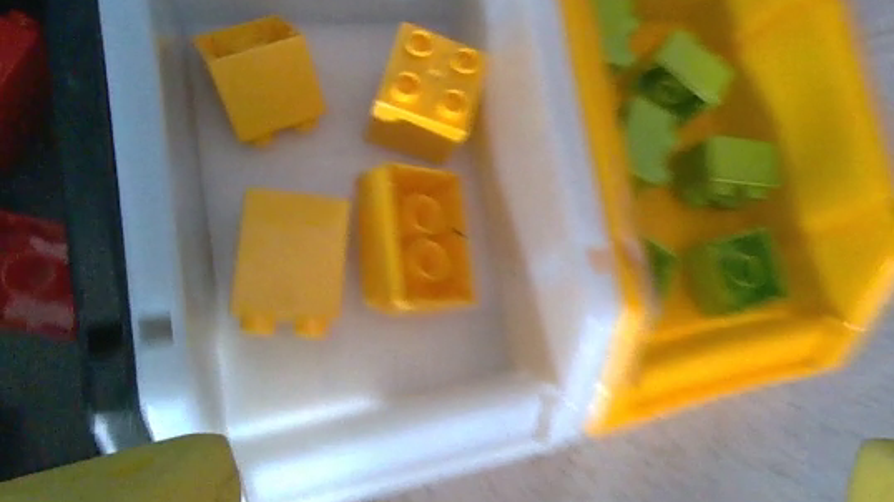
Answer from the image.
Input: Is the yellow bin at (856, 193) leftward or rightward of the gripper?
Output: right
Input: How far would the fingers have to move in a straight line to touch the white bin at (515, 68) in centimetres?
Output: about 14.3 cm
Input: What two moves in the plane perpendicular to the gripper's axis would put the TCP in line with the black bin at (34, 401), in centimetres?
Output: left: 15.4 cm, down: 6.1 cm
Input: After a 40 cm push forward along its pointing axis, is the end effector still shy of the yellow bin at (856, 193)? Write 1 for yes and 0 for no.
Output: 0
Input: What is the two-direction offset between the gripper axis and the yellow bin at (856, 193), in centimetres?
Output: right: 11.6 cm, down: 2.2 cm
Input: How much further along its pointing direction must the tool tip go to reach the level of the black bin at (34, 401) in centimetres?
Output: about 8.0 cm
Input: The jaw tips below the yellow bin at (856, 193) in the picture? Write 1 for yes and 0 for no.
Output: 1
